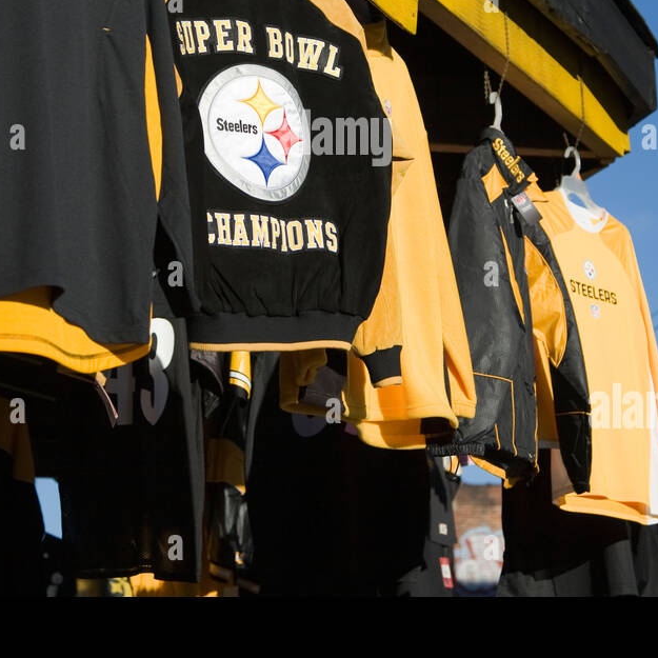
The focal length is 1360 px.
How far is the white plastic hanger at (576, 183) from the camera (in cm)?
600.8
